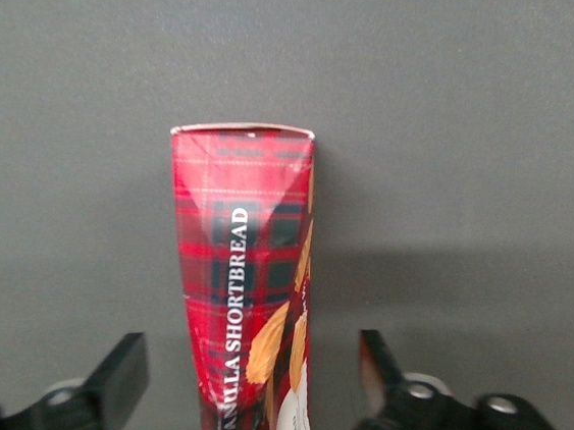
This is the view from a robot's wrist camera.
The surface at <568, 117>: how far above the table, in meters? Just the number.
0.000
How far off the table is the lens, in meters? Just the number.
0.215
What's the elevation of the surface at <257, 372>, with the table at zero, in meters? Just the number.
0.113
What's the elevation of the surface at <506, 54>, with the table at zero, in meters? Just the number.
0.000
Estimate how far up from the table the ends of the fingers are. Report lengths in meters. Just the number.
0.062
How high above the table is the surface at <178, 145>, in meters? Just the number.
0.106
